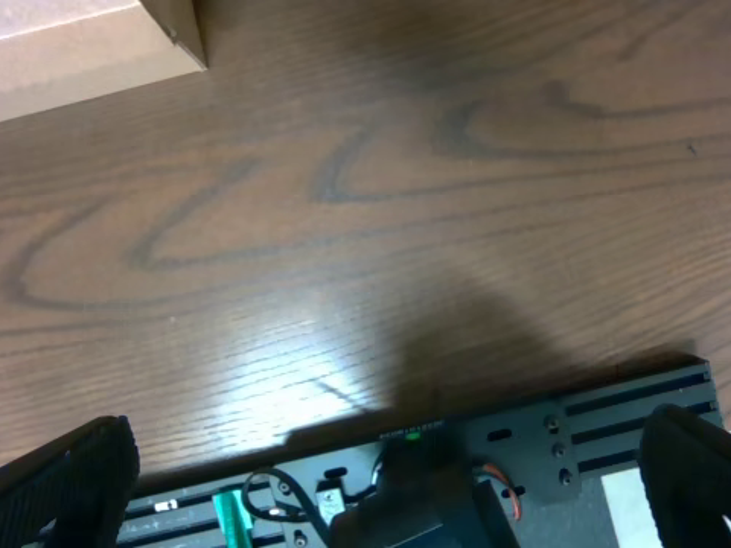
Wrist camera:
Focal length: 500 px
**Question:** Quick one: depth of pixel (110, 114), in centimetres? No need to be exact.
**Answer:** Somewhere near 34 cm.

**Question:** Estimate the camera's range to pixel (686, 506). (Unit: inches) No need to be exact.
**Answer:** Roughly 3 in.

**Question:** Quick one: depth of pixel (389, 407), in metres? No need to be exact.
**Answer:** 0.35 m.

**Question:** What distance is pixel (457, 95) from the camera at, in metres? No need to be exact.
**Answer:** 0.33 m or so.

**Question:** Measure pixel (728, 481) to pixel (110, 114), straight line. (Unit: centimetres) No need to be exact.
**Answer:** ~39 cm

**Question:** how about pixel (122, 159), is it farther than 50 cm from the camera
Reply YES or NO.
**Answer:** NO

